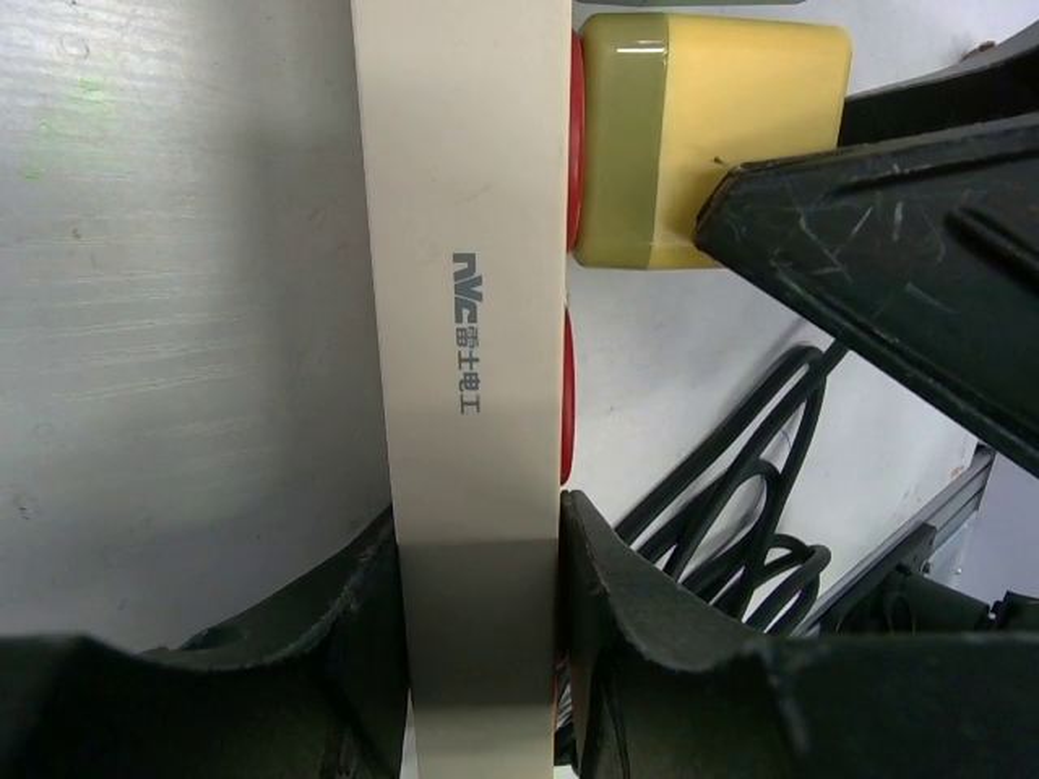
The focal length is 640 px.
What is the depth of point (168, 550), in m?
0.117
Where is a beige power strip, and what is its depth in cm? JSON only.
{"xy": [463, 80], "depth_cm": 8.2}
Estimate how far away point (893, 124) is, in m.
0.138
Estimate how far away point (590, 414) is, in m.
0.190
